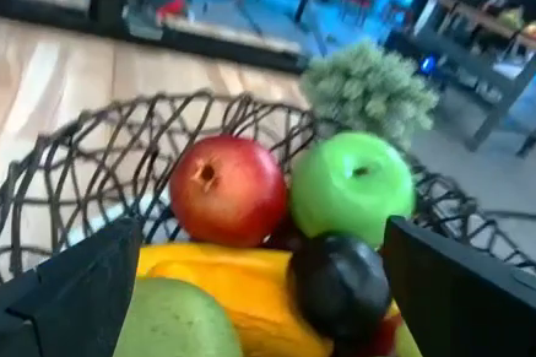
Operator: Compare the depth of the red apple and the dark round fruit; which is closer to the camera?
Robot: Of the red apple and the dark round fruit, the lower depth value goes to the dark round fruit.
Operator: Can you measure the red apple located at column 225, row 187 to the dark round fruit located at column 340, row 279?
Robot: Straight-line distance, the red apple to the dark round fruit: 8.5 cm.
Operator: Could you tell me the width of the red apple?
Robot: A gripper closing on the red apple needs an opening of about 7.8 cm.
